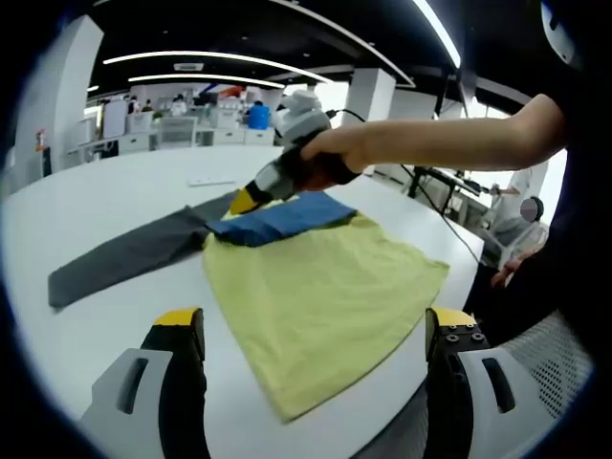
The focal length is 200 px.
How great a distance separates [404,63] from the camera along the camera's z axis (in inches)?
113.84

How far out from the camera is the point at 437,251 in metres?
0.395

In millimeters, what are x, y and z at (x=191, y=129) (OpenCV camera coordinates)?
(-1317, -1018, 1717)

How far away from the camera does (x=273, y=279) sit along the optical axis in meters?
0.240

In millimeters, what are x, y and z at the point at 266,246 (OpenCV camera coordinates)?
(-72, 32, 297)

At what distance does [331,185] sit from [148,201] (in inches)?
15.38

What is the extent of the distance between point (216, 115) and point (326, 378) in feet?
8.436

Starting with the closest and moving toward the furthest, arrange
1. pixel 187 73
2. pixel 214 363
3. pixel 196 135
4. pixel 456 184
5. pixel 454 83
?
pixel 214 363 < pixel 456 184 < pixel 196 135 < pixel 454 83 < pixel 187 73

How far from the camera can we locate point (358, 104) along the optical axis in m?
3.907

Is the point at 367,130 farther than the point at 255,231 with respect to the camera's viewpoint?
No

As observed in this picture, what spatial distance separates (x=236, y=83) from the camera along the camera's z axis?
5.106 m

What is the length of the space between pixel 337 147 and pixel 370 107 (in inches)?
173.37

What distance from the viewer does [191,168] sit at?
56.3 cm

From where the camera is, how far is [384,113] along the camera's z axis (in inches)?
158.54

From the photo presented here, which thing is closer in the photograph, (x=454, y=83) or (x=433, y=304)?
(x=433, y=304)

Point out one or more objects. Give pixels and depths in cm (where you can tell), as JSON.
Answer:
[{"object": "white table", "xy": [86, 202]}, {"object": "garment", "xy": [325, 287], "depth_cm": 24.8}]

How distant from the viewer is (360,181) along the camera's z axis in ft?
2.598

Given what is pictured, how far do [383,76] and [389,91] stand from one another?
0.410 m
